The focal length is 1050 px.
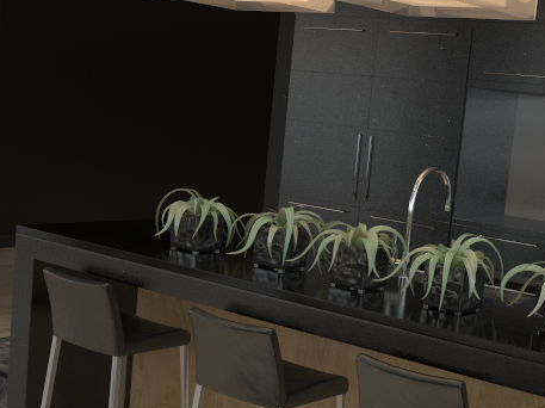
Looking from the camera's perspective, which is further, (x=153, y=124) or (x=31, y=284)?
(x=153, y=124)

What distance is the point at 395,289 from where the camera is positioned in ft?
11.9

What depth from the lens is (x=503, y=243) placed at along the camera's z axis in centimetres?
634

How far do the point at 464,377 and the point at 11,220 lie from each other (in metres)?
7.25

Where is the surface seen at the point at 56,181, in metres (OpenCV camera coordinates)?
(-2.13, -0.21, 10.52)

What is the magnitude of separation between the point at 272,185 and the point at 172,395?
3127mm

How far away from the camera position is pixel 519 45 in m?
6.25

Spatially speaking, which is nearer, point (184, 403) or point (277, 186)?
point (184, 403)

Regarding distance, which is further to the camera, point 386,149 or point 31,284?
point 386,149

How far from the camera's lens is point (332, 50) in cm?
716

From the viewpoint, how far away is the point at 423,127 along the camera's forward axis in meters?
6.69

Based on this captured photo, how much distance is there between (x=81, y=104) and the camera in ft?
34.9

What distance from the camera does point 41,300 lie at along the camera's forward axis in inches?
170

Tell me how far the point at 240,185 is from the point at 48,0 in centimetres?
344

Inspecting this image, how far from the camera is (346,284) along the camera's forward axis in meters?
3.56

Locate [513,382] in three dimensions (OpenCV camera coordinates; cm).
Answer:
(67, 50, 290)

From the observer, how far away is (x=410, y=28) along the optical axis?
22.1ft

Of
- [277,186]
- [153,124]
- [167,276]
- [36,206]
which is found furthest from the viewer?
[153,124]

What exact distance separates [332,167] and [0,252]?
4.03m

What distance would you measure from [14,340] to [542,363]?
237 cm

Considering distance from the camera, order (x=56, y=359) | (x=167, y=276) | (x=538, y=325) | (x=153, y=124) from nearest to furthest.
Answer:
(x=538, y=325)
(x=167, y=276)
(x=56, y=359)
(x=153, y=124)

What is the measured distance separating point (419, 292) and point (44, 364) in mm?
1688

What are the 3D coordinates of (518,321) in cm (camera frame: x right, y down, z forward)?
(77, 37, 325)
